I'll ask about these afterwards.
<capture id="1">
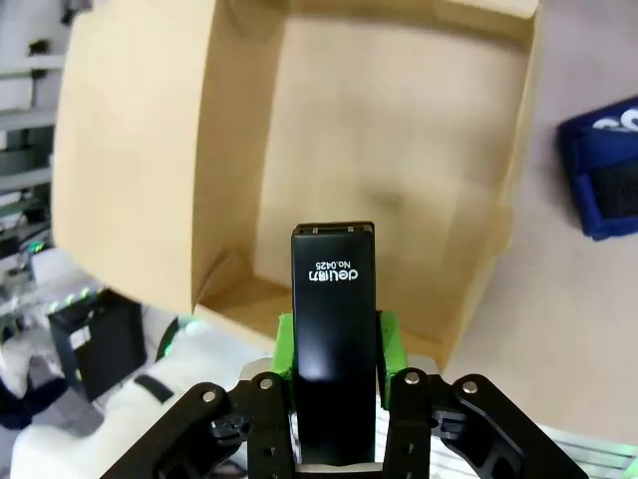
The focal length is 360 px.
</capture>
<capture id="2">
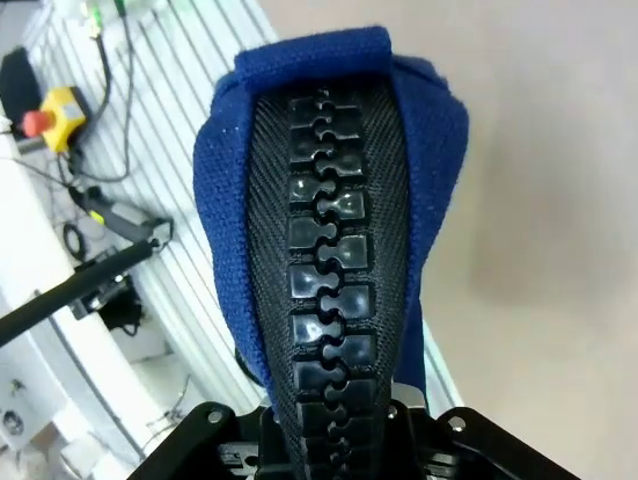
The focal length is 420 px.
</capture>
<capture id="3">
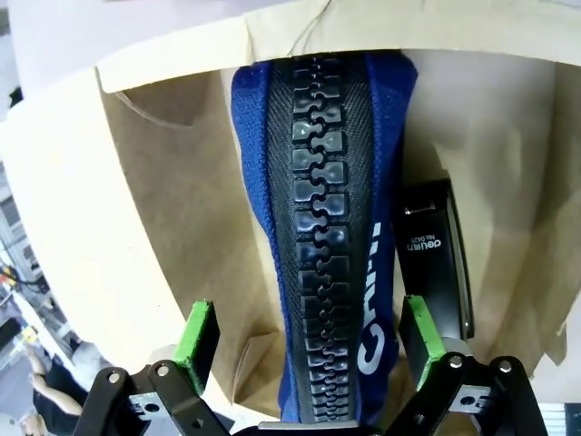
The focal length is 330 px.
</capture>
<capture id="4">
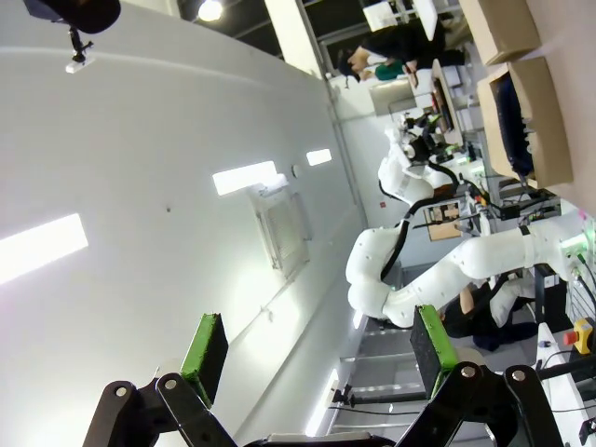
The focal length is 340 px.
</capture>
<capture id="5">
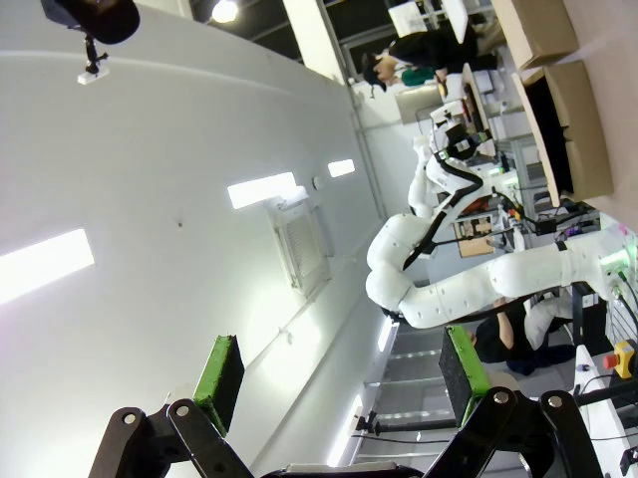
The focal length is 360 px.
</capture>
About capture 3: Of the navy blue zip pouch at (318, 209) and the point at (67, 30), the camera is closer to the navy blue zip pouch at (318, 209).
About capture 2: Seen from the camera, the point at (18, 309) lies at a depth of 13 inches.
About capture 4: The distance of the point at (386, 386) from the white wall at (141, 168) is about 150 inches.
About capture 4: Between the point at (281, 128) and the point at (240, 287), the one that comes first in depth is the point at (240, 287).
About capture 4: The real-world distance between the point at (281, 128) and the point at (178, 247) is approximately 89 inches.
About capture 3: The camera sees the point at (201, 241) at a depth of 7 inches.
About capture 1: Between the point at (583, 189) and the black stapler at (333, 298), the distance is 6 inches.
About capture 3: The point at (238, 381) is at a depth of 9 inches.
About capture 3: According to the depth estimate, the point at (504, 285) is 7 inches from the camera.
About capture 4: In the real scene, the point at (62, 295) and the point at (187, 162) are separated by 51 inches, point to point.
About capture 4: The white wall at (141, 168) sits 75 inches from the camera.
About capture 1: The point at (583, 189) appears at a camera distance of 6 inches.
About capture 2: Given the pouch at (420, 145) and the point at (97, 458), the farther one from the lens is the point at (97, 458).
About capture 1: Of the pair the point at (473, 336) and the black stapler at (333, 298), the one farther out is the point at (473, 336).
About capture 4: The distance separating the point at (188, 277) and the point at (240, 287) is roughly 22 inches.
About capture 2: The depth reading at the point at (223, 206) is 3 inches.
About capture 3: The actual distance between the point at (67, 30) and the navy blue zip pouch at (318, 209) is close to 11 inches.
